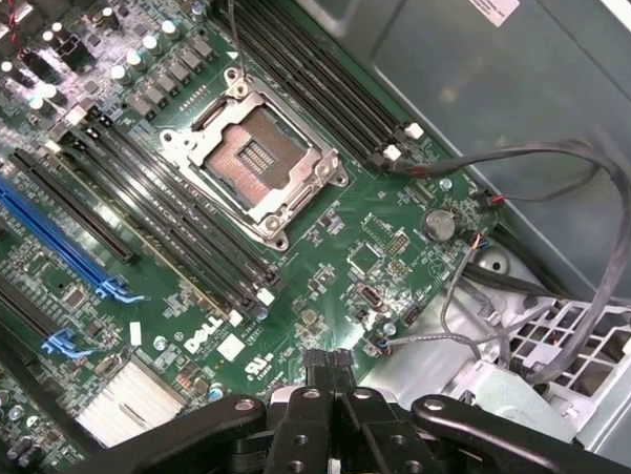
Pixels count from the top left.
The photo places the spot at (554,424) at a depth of 7.5 inches.
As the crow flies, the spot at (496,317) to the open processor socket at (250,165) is 7.8 inches.
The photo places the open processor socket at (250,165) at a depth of 10.0 inches.
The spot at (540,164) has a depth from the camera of 8.7 inches.
